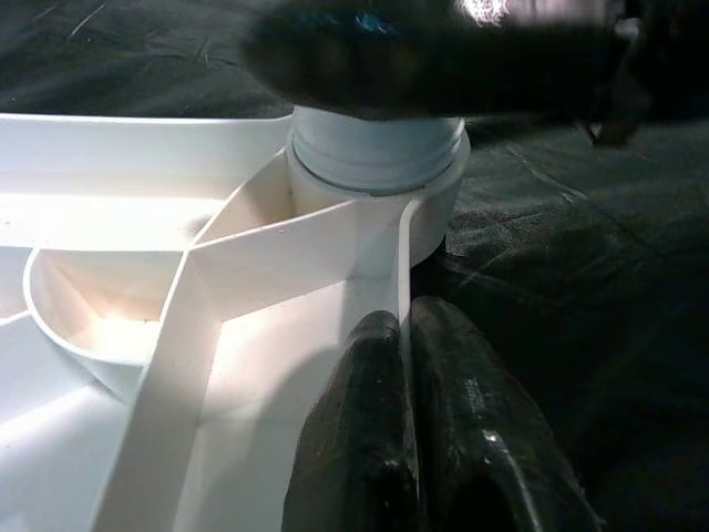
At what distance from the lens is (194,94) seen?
0.222 meters

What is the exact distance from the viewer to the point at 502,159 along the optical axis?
169mm

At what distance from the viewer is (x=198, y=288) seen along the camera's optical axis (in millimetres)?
123

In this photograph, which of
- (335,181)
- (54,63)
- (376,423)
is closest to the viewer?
(376,423)

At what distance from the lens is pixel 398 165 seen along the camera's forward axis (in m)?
0.120

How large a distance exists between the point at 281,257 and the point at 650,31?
0.314 feet

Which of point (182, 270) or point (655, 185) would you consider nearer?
point (182, 270)

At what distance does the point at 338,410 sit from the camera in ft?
0.211

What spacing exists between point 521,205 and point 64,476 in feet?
0.509

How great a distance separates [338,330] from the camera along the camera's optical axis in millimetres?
137

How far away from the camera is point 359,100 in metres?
0.086

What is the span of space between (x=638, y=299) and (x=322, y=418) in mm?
108

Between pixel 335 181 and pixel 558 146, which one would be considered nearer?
pixel 335 181

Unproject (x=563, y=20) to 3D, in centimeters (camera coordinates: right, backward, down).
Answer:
(3.6, -7.9, -4.3)

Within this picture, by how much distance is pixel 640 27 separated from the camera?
0.081 meters

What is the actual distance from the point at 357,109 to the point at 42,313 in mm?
91

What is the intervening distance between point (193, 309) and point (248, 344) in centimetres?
2.2

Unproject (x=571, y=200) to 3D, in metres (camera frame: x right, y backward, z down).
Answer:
(0.074, -0.157, -0.022)

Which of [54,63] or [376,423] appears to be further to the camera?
[54,63]

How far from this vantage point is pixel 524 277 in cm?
13.7

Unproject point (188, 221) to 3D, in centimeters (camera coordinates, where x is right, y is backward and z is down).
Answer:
(-6.4, -17.3, -1.7)

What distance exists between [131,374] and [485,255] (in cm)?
10.4

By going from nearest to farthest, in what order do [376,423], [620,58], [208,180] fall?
1. [376,423]
2. [620,58]
3. [208,180]
